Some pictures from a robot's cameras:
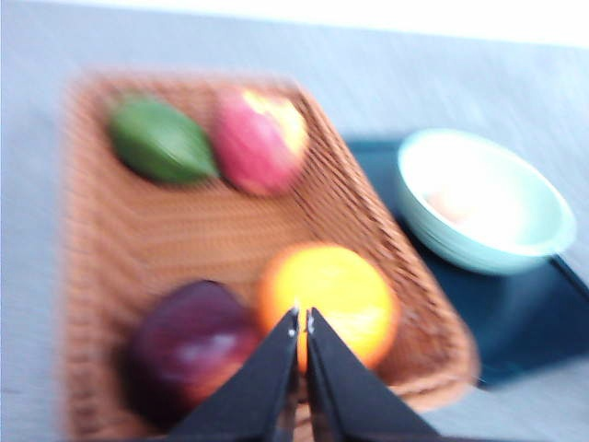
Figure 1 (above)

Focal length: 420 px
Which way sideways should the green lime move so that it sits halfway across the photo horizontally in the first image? right
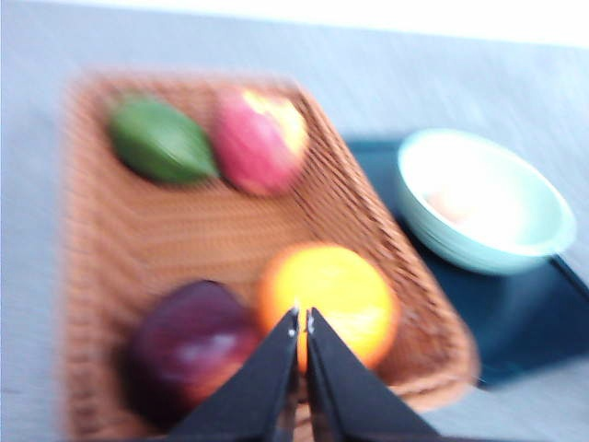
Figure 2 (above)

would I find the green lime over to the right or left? left
